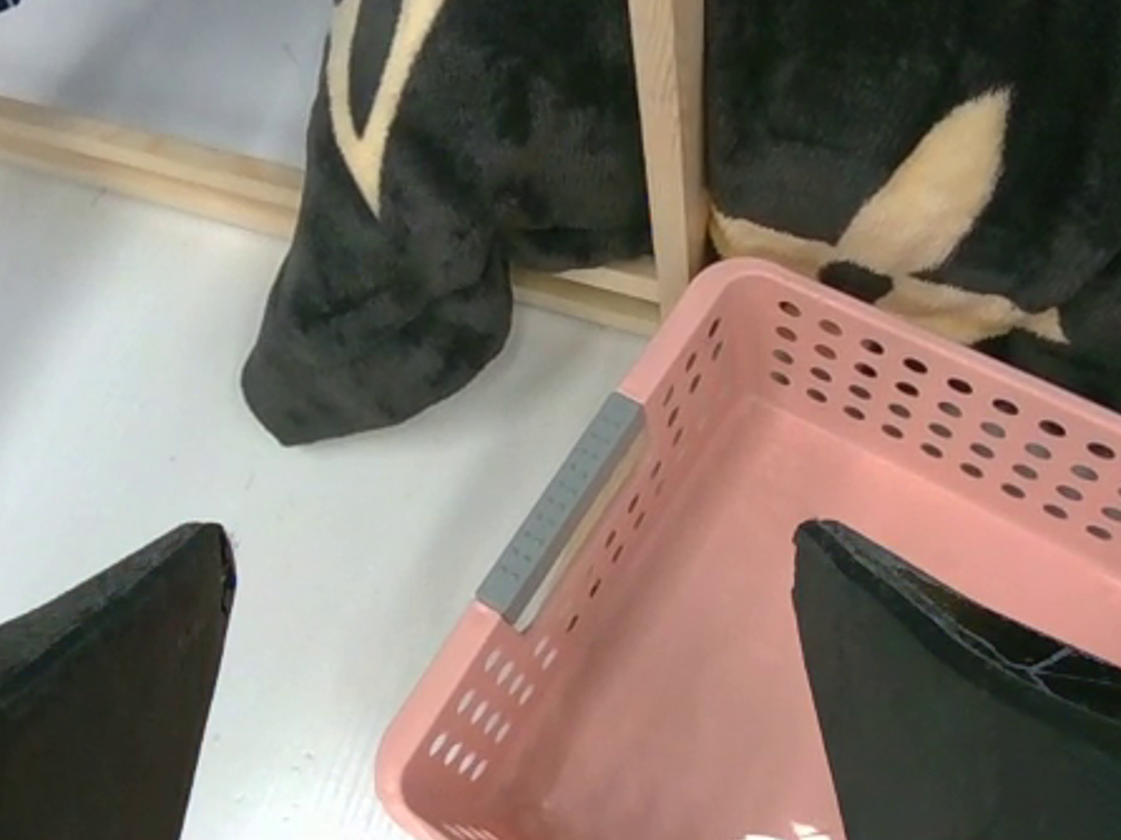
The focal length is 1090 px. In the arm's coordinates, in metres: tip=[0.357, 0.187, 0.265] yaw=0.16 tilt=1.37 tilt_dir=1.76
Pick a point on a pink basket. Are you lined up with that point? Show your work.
Pink basket: pixel (966, 416)
Where the gripper would land if lowered straight down: (638, 802)
Offset right in the image ≈ 0.117 m
Offset up in the image ≈ 0.109 m
Image right, in the arm's axes = (cos(yaw), sin(yaw)) = (cos(0.16), sin(0.16)) = (0.987, 0.159)
Image up, in the arm's axes = (-sin(yaw), cos(yaw)) = (-0.159, 0.987)
Move = offset right * image right + offset up * image up = 0.117 * (0.987, 0.159) + 0.109 * (-0.159, 0.987) = (0.098, 0.126) m
Target = tip + move = (0.357, 0.187) + (0.098, 0.126) = (0.455, 0.313) m
Distance to move = sqrt(0.098^2 + 0.126^2) = 0.160 m
Lined up (within 0.02 m)? 0.160 >= 0.02, so no
